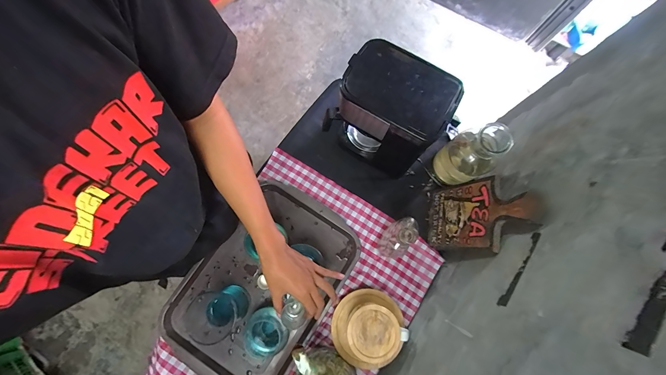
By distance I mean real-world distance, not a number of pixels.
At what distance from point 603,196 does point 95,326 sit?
1.837m

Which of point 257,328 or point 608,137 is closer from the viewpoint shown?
point 608,137

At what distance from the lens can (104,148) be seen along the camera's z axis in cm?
23.5

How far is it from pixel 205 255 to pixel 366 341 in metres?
0.356

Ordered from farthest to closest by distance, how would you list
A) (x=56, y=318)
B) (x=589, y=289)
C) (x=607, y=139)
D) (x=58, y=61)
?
(x=56, y=318)
(x=607, y=139)
(x=589, y=289)
(x=58, y=61)

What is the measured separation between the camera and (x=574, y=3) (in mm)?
1457

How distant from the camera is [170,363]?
599 mm

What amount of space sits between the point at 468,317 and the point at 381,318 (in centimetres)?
15.5

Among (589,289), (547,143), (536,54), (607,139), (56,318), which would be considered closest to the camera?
(589,289)

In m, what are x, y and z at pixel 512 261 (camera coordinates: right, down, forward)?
(0.283, 0.117, 0.447)

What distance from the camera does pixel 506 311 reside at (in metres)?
0.396

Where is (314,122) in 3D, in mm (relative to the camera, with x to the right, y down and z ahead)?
(-47, -165, 718)

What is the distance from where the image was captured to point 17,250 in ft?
0.696

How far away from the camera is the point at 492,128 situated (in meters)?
0.553

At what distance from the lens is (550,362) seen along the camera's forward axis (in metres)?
0.290

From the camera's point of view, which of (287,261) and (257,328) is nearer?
(287,261)

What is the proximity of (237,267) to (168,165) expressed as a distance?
399mm

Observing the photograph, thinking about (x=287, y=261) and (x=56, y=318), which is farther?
(x=56, y=318)

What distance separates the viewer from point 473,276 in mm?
535

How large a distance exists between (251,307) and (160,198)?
39.4cm

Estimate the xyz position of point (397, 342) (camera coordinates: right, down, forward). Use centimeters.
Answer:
(12.3, 29.5, 53.8)

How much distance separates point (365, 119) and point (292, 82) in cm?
116.5

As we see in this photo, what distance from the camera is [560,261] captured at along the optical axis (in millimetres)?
361
